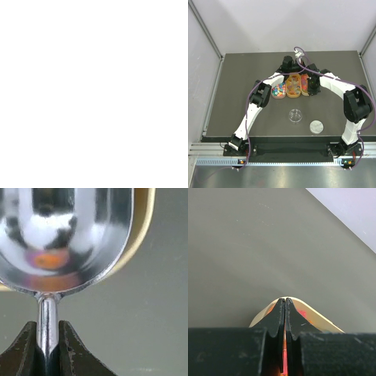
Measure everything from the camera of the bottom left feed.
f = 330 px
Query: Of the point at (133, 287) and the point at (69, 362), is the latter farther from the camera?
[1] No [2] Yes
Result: [1] No
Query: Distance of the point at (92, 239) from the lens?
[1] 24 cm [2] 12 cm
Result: [2] 12 cm
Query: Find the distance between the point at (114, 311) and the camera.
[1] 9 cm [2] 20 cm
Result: [2] 20 cm
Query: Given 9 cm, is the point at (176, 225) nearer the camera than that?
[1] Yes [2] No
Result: [2] No
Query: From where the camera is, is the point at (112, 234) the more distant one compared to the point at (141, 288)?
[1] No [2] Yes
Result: [1] No
